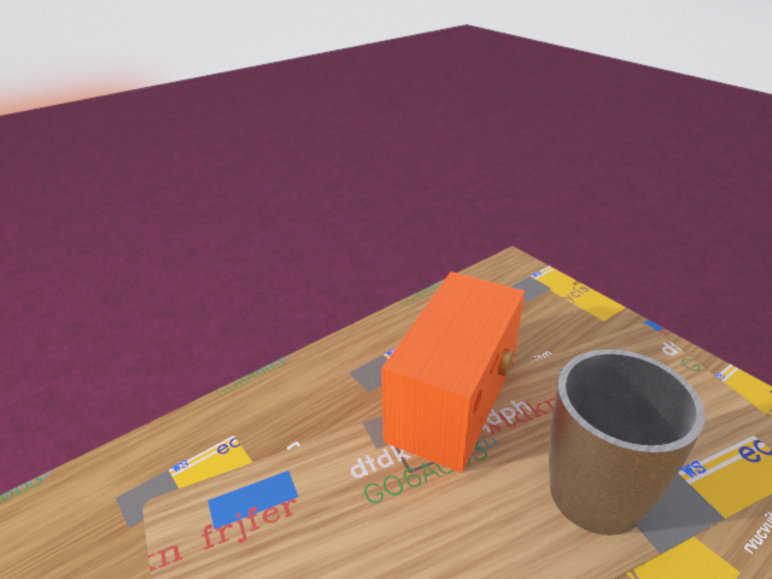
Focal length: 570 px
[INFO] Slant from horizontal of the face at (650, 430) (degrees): 84
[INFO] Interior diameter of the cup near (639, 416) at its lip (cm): 8
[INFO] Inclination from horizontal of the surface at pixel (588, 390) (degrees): 86
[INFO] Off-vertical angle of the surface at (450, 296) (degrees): 90
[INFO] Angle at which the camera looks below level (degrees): 36
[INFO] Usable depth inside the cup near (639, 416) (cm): 10
